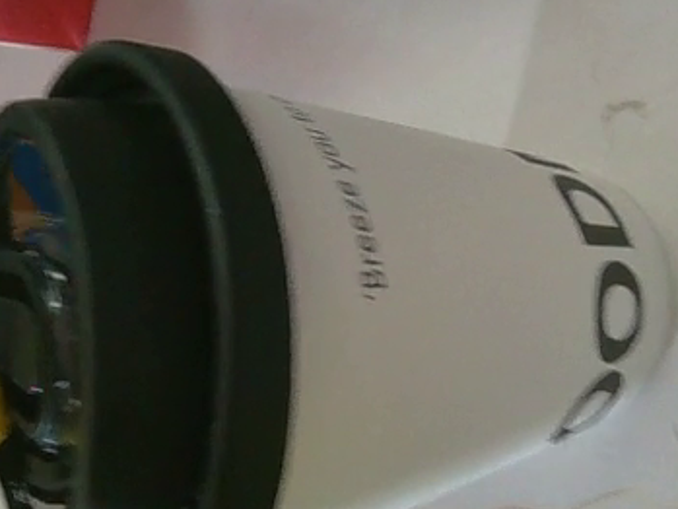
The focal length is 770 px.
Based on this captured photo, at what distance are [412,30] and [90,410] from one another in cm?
16.8

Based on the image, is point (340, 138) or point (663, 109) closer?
point (340, 138)

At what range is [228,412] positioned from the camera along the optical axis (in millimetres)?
89

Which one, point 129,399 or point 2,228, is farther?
point 2,228

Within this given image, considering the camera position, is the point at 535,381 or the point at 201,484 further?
the point at 535,381

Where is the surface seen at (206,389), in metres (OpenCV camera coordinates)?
(-0.016, 0.017, 0.093)

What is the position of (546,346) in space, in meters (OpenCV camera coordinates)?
(0.035, 0.016, 0.130)

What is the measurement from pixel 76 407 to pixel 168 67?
0.150 ft

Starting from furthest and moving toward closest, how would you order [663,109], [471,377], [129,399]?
[663,109], [471,377], [129,399]

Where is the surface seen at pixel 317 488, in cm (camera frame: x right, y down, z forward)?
(-0.3, 3.2, 10.1)

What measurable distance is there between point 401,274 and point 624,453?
0.091m

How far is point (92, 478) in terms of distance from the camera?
0.286ft

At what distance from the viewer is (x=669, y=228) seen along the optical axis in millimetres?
161

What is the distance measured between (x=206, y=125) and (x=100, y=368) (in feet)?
0.109

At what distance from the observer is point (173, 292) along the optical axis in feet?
0.304

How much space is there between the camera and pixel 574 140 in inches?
7.10

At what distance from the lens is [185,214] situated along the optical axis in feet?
0.318

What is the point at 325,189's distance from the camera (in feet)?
0.353

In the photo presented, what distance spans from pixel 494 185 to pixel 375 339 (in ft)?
0.139

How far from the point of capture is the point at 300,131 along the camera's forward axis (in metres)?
0.113

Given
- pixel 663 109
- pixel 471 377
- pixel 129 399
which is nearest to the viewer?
pixel 129 399

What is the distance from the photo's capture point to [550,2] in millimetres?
186

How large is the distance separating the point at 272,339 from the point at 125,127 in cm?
3.4
